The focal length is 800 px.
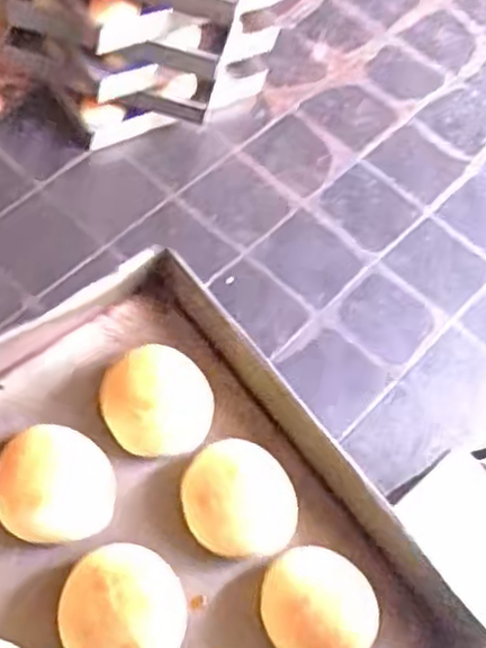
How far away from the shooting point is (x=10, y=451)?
0.64 metres

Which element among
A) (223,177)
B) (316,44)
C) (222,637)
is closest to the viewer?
(222,637)

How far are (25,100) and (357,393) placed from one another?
1033 mm

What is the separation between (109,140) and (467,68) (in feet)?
3.27

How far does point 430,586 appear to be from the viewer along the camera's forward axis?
67.4 centimetres

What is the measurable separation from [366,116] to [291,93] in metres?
0.19

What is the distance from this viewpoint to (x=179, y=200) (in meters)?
1.77

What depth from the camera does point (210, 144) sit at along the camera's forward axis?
6.060 feet

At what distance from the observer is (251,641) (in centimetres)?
65.7

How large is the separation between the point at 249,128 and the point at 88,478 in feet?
4.37

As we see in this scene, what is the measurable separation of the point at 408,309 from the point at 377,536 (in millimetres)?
1084

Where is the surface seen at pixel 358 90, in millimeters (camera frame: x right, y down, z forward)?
(272, -561, 2042)

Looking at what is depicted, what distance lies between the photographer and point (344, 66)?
2060mm

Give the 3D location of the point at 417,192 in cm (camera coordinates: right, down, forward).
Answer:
(39.6, -29.6, 192.8)

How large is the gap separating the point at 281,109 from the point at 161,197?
0.39 metres

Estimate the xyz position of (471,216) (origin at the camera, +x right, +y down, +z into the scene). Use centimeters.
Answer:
(51.3, -23.8, 191.0)

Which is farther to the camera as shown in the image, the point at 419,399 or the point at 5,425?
the point at 419,399

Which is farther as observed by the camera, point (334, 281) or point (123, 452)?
point (334, 281)

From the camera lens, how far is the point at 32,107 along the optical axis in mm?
1897

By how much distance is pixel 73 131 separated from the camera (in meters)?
1.87

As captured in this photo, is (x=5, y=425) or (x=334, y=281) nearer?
(x=5, y=425)

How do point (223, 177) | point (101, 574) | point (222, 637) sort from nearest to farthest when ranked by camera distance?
point (101, 574) < point (222, 637) < point (223, 177)

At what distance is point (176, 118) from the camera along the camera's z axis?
1.81m
